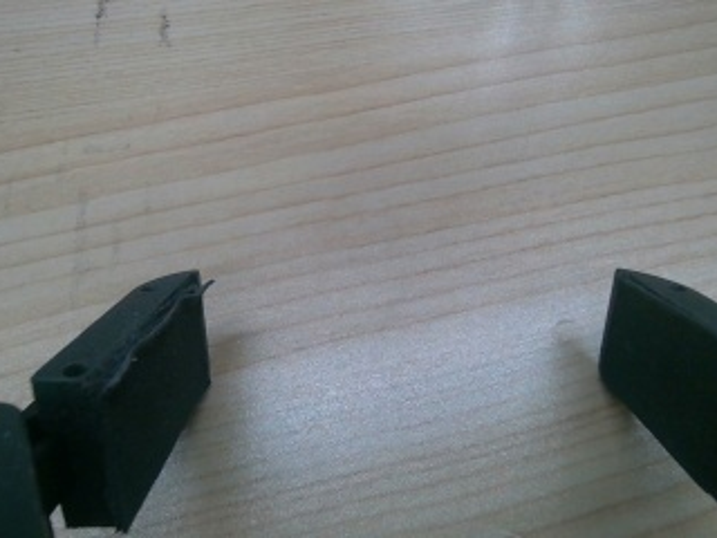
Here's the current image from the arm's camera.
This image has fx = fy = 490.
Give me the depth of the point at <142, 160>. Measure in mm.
130 mm
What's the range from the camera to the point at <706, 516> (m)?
0.092 m
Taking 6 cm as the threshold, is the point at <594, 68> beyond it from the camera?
yes
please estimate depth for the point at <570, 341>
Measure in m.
0.108 m
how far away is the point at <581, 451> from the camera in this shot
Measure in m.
0.097 m
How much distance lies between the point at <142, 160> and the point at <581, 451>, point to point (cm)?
12.7 cm
